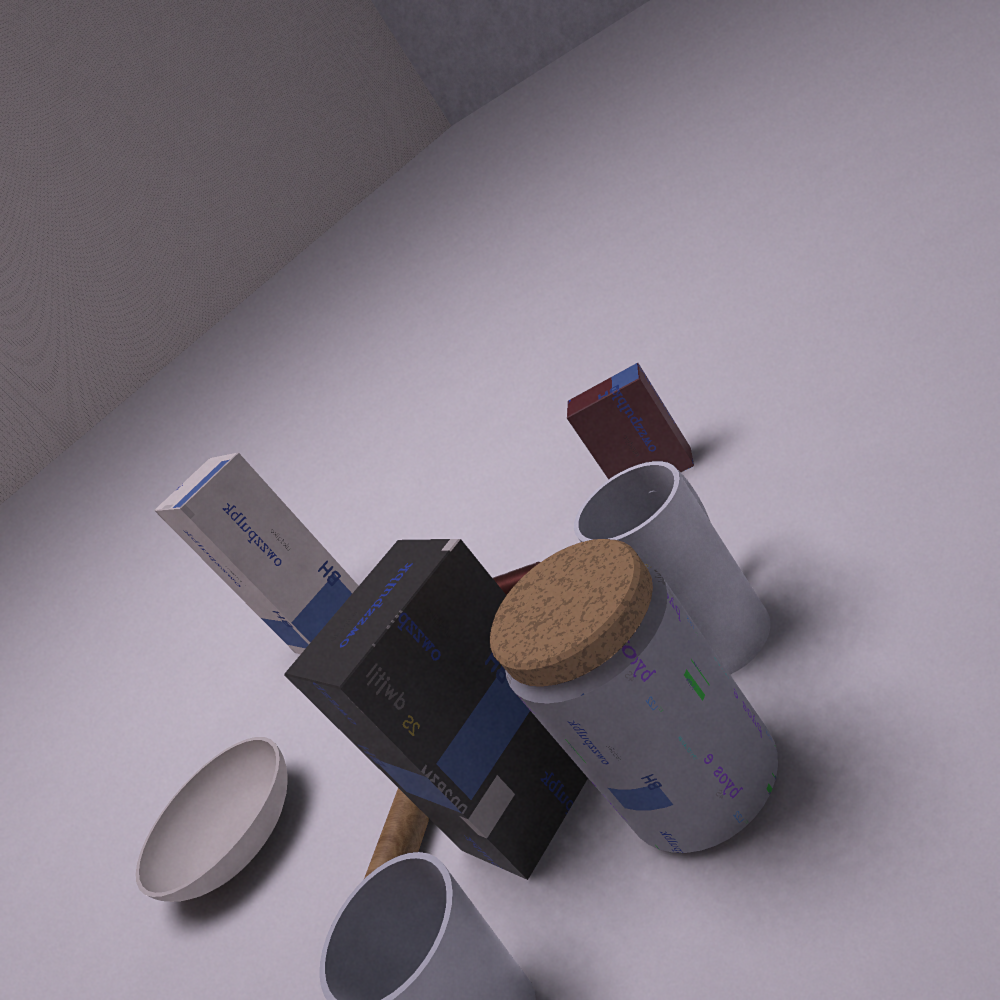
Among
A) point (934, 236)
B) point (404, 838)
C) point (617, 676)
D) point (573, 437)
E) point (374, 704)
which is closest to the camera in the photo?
point (617, 676)

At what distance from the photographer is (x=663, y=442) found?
2.230ft

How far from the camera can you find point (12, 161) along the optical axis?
3.594m

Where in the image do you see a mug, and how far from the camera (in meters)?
[680,554], 0.461 meters

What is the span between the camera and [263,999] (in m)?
0.515

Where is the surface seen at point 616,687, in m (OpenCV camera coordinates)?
(0.048, 0.078, 0.365)

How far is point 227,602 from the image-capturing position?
3.532 ft

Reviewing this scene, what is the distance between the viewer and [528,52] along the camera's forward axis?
172.21 inches

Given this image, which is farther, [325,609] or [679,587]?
[325,609]

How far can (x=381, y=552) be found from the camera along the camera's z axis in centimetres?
91.8

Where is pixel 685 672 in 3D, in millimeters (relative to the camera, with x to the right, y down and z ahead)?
(80, 74, 380)

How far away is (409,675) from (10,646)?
1.415m

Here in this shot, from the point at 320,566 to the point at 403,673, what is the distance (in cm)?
39.3

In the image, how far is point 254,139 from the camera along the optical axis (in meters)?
4.255

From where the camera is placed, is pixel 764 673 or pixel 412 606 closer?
pixel 412 606

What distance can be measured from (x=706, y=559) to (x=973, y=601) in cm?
13.1

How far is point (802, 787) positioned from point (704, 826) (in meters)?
0.052

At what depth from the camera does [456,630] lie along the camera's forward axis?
0.445 meters
